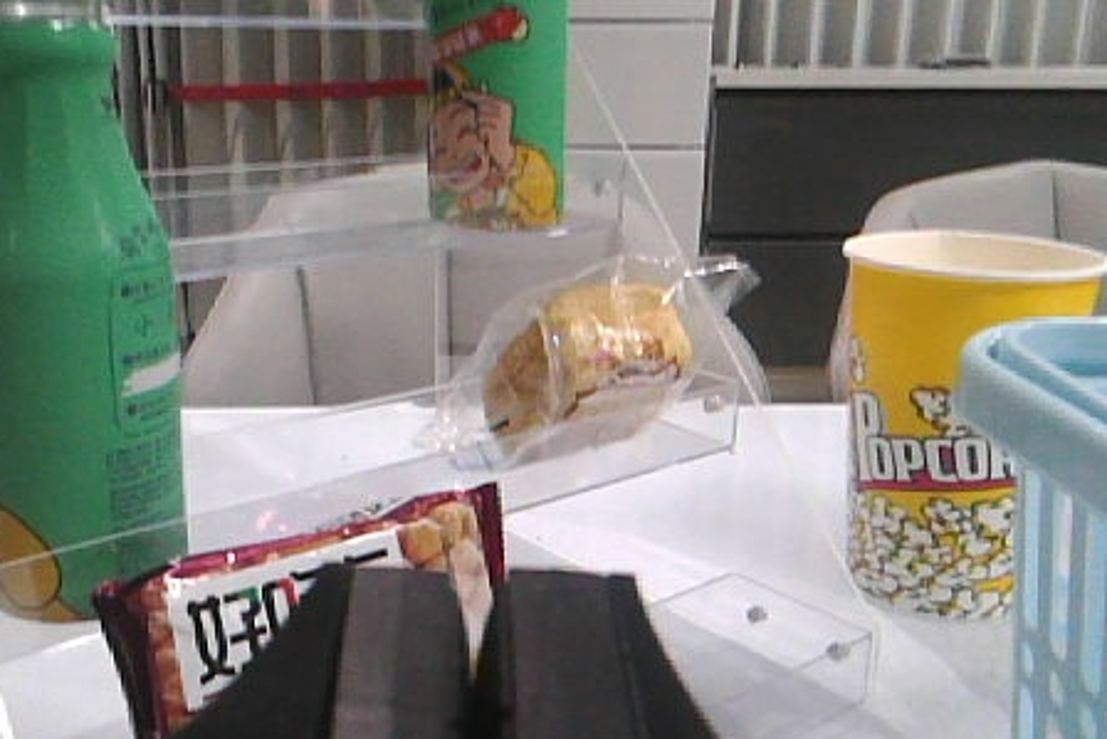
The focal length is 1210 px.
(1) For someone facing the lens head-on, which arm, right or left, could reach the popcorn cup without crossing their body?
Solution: left
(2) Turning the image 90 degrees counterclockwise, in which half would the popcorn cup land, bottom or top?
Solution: top
